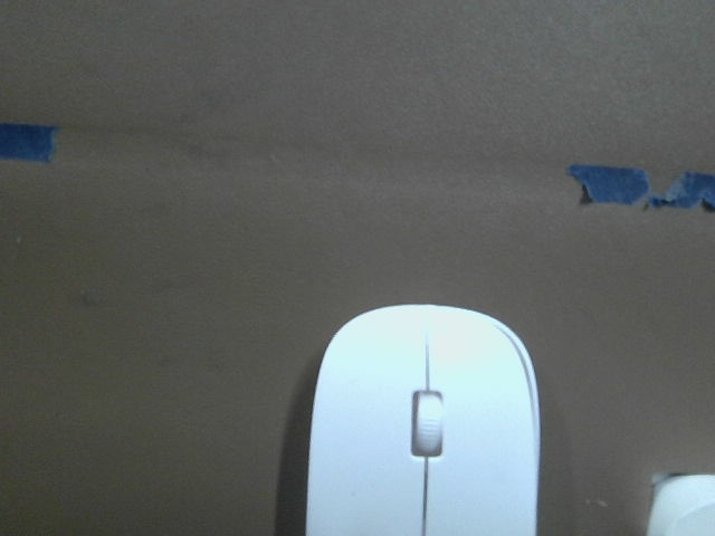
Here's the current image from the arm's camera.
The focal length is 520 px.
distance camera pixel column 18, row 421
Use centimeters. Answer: approximately 15.0 centimeters
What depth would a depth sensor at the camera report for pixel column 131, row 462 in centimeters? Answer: approximately 15.0 centimeters
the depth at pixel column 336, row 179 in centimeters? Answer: approximately 14.3 centimeters
